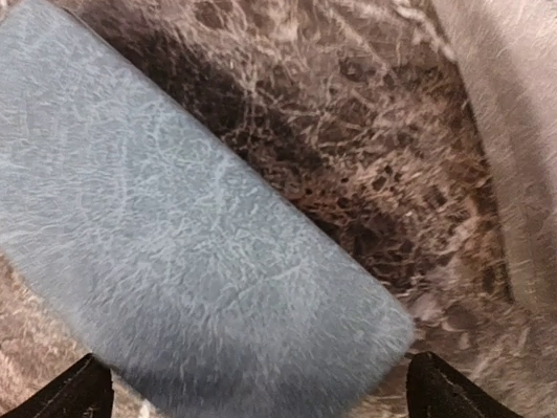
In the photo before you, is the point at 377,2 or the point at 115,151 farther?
the point at 377,2

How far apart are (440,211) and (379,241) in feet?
0.082

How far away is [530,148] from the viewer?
0.090 metres

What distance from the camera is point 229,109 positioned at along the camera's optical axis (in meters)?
0.117

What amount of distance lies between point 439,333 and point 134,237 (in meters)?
0.108

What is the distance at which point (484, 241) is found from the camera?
0.389 feet

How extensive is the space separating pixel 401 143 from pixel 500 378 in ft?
0.347

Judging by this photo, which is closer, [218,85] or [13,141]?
[13,141]

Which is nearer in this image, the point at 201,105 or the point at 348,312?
the point at 348,312

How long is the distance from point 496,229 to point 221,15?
0.425 feet

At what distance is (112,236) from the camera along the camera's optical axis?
0.082 meters

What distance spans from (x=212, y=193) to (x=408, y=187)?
7.0 cm

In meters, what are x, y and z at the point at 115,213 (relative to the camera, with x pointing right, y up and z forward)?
(-0.040, -0.001, 0.082)

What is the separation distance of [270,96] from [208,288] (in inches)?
2.66

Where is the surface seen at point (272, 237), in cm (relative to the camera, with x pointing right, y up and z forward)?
(-0.1, -0.6, 8.2)

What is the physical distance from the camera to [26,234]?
8.1cm

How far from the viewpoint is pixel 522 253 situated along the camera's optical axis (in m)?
0.104

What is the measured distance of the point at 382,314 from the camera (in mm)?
83

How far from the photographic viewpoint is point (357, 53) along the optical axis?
0.117 meters

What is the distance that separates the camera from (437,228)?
0.118 m

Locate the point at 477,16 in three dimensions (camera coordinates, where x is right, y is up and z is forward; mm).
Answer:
(65, 61, 92)
